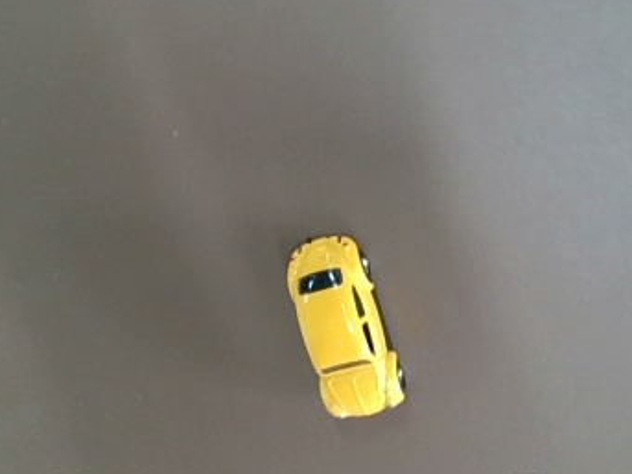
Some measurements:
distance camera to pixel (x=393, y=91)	40.1 cm
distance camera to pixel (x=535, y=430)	41.2 cm
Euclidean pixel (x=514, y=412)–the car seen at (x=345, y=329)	11.5 cm
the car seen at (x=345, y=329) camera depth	38.9 cm
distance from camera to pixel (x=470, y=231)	40.3 cm
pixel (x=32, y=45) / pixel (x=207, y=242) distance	16.4 cm
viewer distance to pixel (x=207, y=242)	44.0 cm
